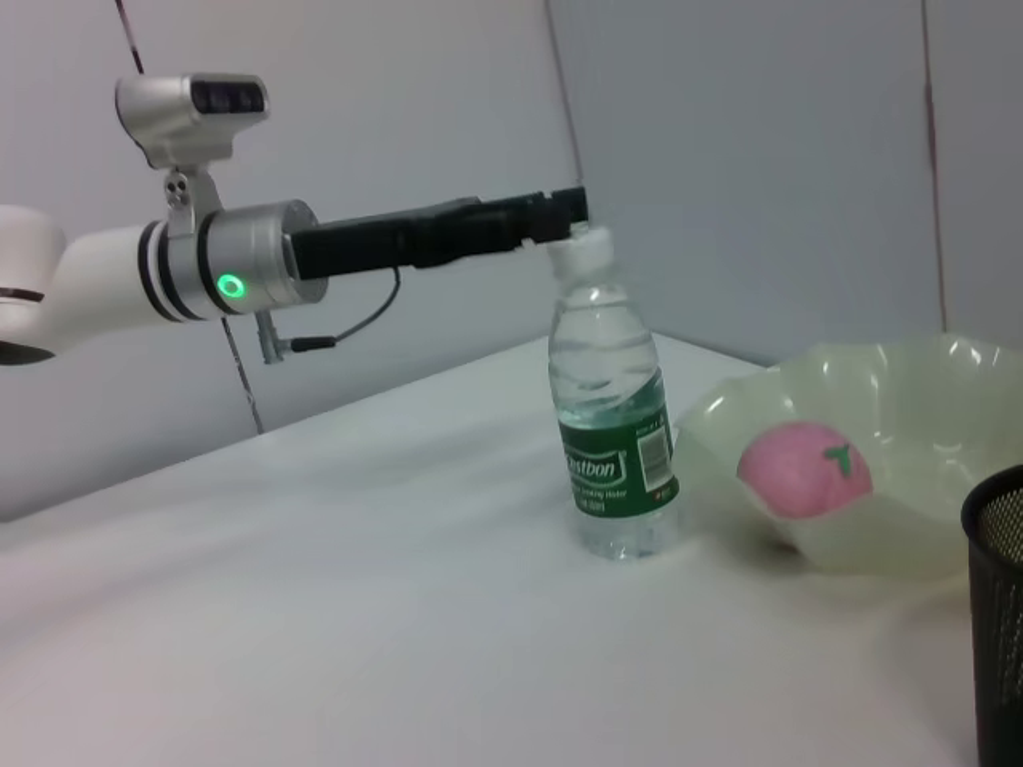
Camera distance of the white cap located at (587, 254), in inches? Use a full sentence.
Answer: The distance between the lens and the white cap located at (587, 254) is 19.2in.
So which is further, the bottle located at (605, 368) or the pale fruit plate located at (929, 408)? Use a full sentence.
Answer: Between the bottle located at (605, 368) and the pale fruit plate located at (929, 408), the object deeper in the scene is the pale fruit plate.
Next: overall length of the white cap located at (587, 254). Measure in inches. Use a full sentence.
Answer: The longest measurement of the white cap located at (587, 254) is around 1.3in.
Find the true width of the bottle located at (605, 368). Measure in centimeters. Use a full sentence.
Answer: A grasp on the bottle located at (605, 368) requires a jaw opening of about 5.8cm.
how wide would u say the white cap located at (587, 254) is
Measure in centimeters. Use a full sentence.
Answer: A gripper closing on the white cap located at (587, 254) needs an opening of about 2.2cm.
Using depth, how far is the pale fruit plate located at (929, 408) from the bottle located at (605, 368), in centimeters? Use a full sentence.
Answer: distance from the pale fruit plate located at (929, 408) to the bottle located at (605, 368) is roughly 21.5cm
